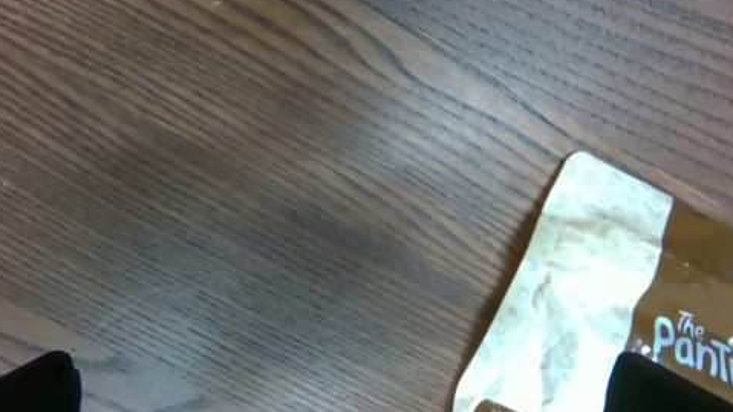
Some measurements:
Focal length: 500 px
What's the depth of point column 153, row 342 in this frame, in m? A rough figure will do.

About 0.19 m

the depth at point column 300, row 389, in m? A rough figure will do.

About 0.20 m

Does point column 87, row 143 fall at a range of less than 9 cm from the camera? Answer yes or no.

No

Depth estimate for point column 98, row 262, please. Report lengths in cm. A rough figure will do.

About 19 cm

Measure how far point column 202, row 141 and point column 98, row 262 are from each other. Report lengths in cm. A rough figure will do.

About 6 cm

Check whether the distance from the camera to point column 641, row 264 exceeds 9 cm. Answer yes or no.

Yes

